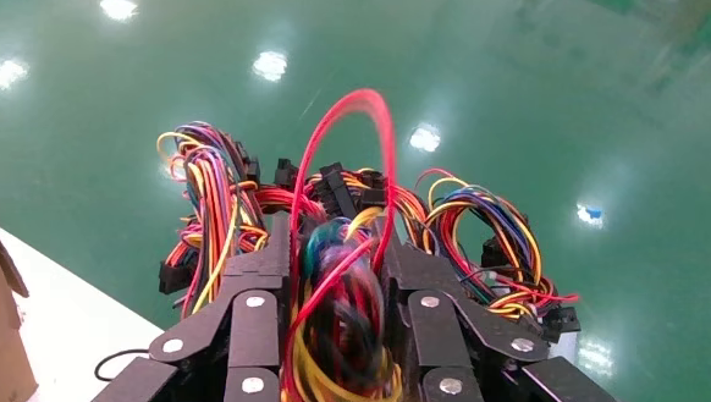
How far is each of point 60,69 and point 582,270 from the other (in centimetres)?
195.6

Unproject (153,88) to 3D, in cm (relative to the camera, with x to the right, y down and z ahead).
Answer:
(-75.7, -42.0, 193.8)

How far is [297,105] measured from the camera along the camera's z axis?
2.113 meters

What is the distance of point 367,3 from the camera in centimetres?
292.2

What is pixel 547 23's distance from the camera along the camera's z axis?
10.342 feet

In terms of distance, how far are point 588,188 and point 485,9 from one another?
1460mm

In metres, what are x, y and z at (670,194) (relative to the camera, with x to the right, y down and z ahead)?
(1.249, -0.020, 2.270)

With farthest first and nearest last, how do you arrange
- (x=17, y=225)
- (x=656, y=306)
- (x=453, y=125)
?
(x=453, y=125) > (x=656, y=306) > (x=17, y=225)

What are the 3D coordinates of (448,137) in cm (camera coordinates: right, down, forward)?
(36.6, -25.2, 220.4)

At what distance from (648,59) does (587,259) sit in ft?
5.435

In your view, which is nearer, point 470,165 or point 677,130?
point 470,165

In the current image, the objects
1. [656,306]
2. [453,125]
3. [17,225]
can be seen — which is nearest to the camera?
[17,225]

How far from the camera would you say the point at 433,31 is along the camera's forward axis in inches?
112.34

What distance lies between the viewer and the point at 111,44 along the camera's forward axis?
204.2 cm

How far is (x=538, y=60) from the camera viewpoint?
9.282ft

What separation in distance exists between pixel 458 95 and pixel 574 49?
0.943 meters

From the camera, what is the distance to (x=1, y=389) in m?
0.457

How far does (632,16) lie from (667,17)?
195mm

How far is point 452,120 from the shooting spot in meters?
2.298

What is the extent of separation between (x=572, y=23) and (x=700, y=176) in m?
1.214

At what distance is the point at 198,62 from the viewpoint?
6.981ft

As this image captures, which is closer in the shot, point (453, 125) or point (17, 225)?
point (17, 225)
